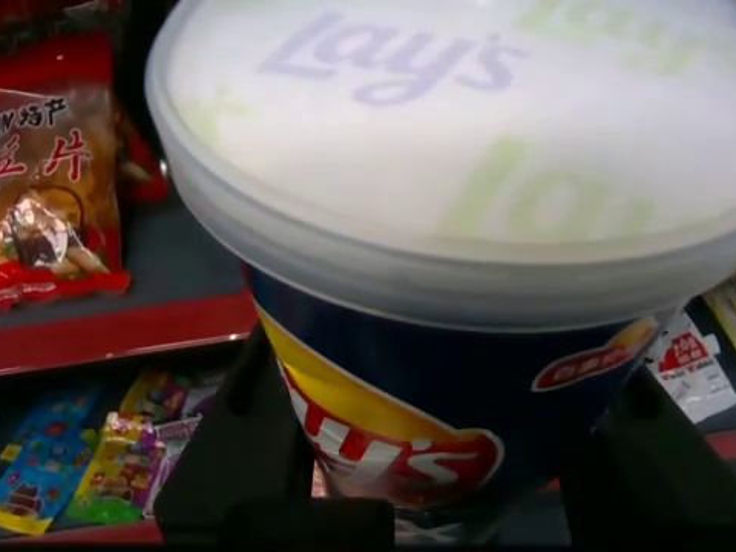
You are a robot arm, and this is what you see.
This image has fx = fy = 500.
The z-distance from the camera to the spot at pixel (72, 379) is 89.8 cm.
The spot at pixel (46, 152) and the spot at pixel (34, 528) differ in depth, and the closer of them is the spot at pixel (46, 152).
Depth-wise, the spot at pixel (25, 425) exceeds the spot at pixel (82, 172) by 38.6 cm.
